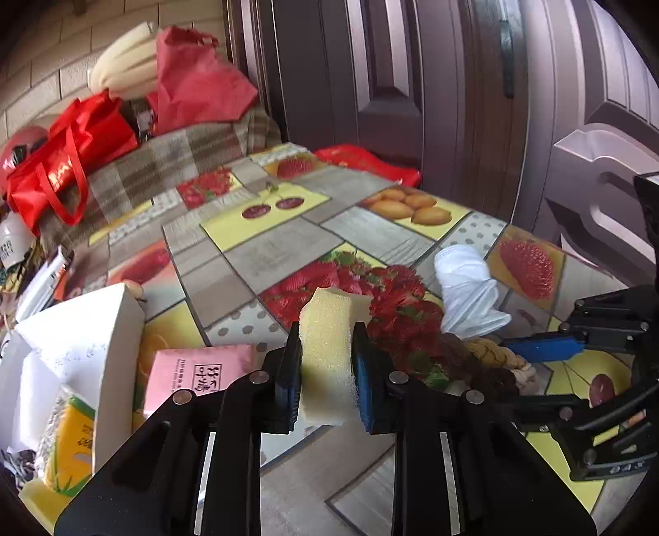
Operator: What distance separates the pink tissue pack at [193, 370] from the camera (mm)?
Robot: The pink tissue pack at [193, 370] sits about 123 millimeters away.
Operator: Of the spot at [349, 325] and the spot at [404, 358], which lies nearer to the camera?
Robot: The spot at [349, 325], it seems.
